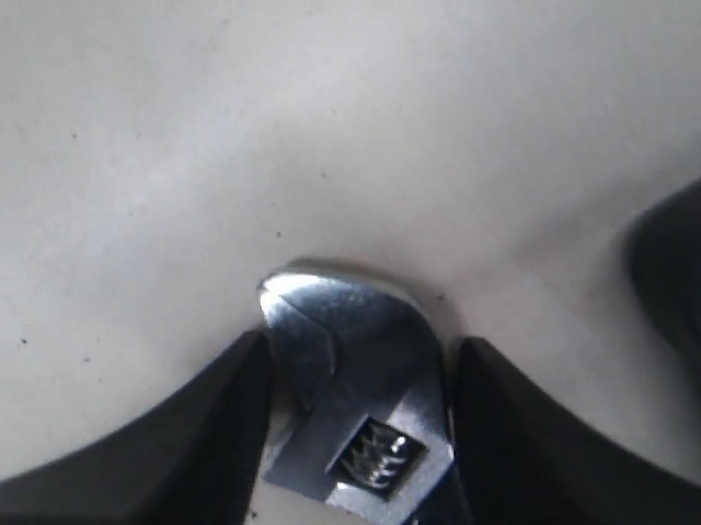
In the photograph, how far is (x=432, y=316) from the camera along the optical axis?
117 mm

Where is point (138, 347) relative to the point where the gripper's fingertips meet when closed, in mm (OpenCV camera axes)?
(-48, -10, 0)

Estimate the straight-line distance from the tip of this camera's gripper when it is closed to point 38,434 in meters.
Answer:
0.07

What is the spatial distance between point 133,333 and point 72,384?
0.02 m

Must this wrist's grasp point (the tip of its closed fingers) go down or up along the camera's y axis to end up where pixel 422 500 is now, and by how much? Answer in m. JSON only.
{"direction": "down", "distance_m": 0.021}

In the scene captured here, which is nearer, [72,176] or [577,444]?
[577,444]

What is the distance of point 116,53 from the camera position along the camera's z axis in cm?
11.0

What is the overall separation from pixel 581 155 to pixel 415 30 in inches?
1.66

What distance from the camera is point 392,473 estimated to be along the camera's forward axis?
11.2cm

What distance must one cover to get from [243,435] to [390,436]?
0.03 metres

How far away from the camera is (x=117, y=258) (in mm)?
117

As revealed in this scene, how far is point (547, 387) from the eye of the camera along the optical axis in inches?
4.66

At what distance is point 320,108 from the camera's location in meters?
0.11

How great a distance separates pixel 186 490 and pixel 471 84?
0.09 metres

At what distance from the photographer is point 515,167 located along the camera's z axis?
0.11m

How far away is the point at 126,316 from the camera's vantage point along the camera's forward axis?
0.12 m

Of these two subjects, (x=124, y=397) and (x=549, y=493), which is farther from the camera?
(x=124, y=397)

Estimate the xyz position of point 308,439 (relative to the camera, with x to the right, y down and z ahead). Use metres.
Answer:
(-0.008, 0.041, 0.112)

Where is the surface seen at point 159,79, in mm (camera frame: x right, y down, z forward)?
(-39, -33, 110)

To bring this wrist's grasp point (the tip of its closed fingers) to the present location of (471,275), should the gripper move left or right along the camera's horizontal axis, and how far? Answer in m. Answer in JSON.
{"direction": "right", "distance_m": 0.024}

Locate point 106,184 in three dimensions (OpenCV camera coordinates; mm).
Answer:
(-51, -12, 114)

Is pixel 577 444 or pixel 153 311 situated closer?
pixel 577 444

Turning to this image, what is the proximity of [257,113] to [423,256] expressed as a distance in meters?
0.04

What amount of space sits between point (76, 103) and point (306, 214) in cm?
5.2

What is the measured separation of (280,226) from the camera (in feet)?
0.38
